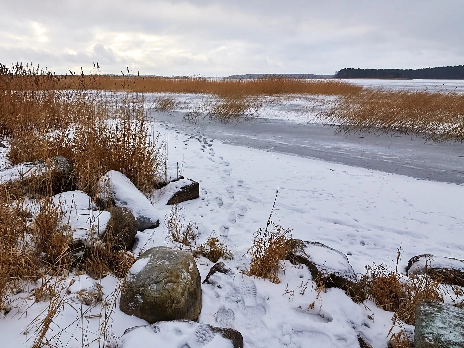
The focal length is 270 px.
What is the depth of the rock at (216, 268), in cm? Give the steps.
Endpoints: (203, 281), (228, 269)
Actual span: about 24.9 cm
Span in pixels = sqrt((228 - 203)^2 + (281 - 269)^2) = 28 px
Distance from the camera = focal length * actual span / span in pixels = 270 * 24.9 / 28 = 240.1 cm
